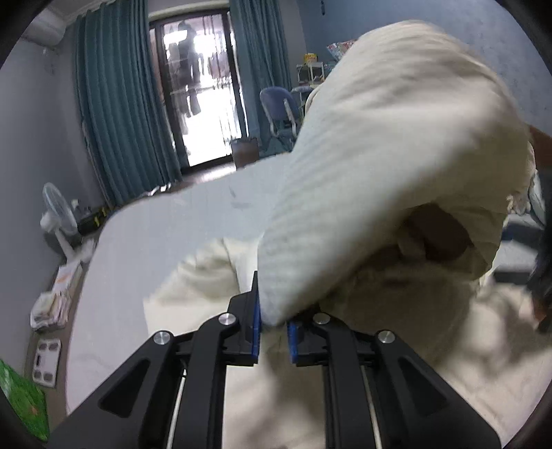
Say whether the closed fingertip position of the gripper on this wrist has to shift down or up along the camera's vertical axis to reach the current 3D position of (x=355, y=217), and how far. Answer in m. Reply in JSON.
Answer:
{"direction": "up", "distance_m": 0.037}

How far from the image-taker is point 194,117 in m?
2.020

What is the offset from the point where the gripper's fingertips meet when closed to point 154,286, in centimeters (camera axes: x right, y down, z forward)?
(-23.2, 8.4, 22.4)

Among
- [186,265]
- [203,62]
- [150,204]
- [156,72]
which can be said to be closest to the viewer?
[186,265]

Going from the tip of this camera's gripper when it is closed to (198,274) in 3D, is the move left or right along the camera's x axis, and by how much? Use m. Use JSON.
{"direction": "left", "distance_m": 0.104}

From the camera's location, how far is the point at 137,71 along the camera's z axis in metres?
1.235

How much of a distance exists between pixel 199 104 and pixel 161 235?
206.9 cm

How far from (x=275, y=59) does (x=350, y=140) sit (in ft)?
7.925

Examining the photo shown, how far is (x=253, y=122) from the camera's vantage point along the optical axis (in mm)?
1966

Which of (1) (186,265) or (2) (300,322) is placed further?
(1) (186,265)

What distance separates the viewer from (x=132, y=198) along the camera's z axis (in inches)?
70.97

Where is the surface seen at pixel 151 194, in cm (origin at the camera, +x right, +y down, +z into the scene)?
(-123.2, -31.5, 187.3)

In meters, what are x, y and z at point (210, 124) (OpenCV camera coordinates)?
(-0.718, -1.145, 2.138)

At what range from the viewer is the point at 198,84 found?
184.9cm

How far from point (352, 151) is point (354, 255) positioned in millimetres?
35

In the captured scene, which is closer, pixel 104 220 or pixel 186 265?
pixel 186 265

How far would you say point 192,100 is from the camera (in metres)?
1.917

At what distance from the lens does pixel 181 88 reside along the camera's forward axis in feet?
5.882

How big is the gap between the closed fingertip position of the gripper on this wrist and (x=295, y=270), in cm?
5.7

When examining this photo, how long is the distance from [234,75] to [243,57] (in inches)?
12.07

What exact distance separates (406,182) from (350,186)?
0.018 m

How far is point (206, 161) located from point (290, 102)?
53.11 inches

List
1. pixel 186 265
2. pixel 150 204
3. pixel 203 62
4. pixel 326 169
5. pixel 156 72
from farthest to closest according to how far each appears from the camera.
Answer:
pixel 203 62 → pixel 156 72 → pixel 150 204 → pixel 186 265 → pixel 326 169

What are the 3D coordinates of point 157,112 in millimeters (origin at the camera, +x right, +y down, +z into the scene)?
(-1094, -1067, 1568)

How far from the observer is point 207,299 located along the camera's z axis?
0.872ft

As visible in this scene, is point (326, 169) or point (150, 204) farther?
point (150, 204)

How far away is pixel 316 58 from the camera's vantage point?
5.673 feet
